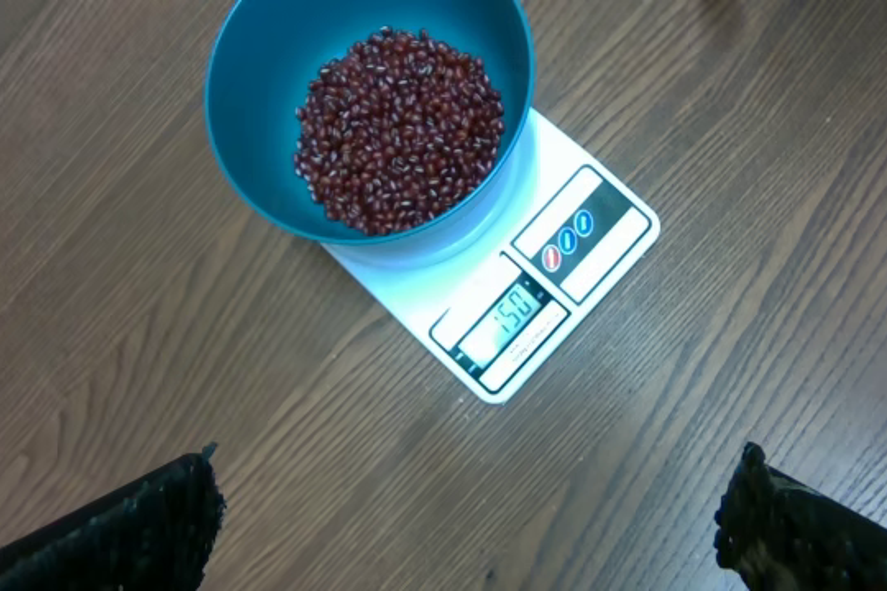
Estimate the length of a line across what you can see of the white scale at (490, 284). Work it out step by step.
True size: about 15.2 cm
Edge pixels: (409, 331), (582, 149)
Apparent size = sqrt((582 - 409)^2 + (331 - 149)^2) = 251 px
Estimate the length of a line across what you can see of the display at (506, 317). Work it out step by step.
True size: about 5.2 cm
Edge pixels: (470, 357), (530, 293)
Apparent size = sqrt((530 - 470)^2 + (357 - 293)^2) = 88 px
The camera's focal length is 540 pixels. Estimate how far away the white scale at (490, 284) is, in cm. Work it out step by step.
Distance from the camera = focal length * true size / apparent size = 540 * 15.2 / 251 = 32.7 cm
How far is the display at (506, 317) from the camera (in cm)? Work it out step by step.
Distance from the camera = focal length * true size / apparent size = 540 * 5.2 / 88 = 31.9 cm
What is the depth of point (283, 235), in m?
0.366
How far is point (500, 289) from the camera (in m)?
0.321
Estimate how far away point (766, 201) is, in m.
0.327
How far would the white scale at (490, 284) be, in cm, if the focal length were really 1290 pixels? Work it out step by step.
Distance from the camera = focal length * true size / apparent size = 1290 * 15.2 / 251 = 78.1 cm
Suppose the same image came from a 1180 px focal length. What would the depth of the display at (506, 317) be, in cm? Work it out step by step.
Distance from the camera = focal length * true size / apparent size = 1180 * 5.2 / 88 = 69.7 cm
